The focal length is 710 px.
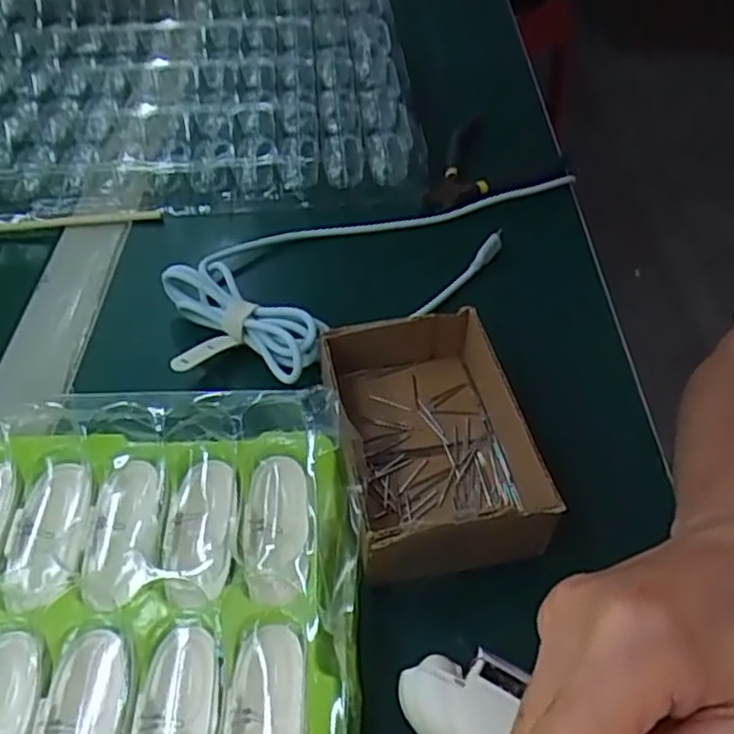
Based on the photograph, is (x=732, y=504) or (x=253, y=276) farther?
(x=253, y=276)

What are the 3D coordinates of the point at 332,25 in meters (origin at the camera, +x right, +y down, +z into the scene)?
(-0.031, -0.314, 0.651)

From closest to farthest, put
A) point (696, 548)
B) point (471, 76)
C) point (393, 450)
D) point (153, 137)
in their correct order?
point (696, 548)
point (393, 450)
point (153, 137)
point (471, 76)

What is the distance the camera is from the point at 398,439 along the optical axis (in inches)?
13.50

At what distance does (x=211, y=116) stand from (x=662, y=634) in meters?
0.474

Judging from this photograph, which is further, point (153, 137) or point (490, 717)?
point (153, 137)

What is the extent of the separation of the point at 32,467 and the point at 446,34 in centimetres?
65.6

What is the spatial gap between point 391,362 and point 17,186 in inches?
11.03

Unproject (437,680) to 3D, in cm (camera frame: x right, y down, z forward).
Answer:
(2.5, 11.1, 25.1)

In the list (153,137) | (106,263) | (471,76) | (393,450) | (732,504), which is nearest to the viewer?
(732,504)

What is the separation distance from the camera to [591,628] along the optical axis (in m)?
0.168

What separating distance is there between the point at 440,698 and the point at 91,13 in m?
0.643

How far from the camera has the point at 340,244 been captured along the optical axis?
1.495ft

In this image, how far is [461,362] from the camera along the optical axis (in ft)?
1.227

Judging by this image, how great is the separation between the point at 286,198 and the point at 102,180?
4.72 inches

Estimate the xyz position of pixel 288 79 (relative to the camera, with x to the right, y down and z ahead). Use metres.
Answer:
(-0.064, -0.234, 0.576)

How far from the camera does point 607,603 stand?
0.170 metres

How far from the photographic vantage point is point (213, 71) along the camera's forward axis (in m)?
0.571

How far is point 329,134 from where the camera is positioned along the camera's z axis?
0.527 metres

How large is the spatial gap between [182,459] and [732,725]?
22.3 cm

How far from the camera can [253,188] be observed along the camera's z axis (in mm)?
473

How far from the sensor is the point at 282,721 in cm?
24.3

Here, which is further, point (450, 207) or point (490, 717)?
point (450, 207)
